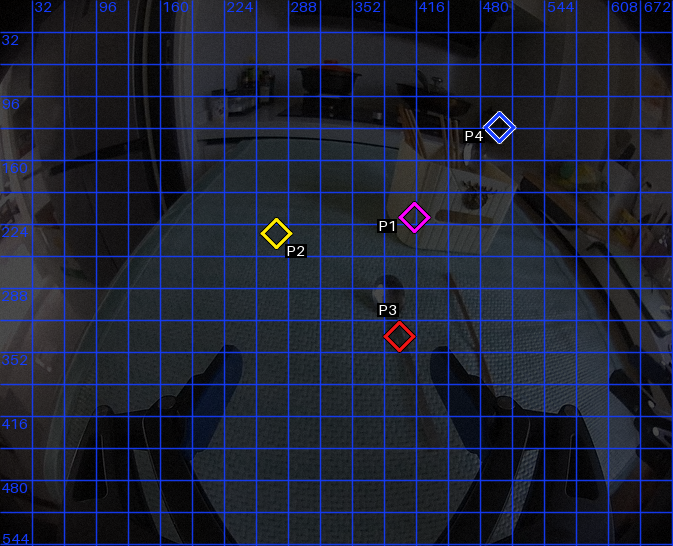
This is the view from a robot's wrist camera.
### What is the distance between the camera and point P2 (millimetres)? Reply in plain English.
From the lens, point P2 is about 341 mm away.

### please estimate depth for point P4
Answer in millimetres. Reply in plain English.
The scene depth at point P4 is 917 mm.

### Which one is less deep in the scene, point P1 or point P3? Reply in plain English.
Weighing point P1 against point P3 for camera distance, the nearer is point P3.

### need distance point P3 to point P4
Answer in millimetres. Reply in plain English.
The distance separating point P3 and point P4 is roughly 1273 mm.

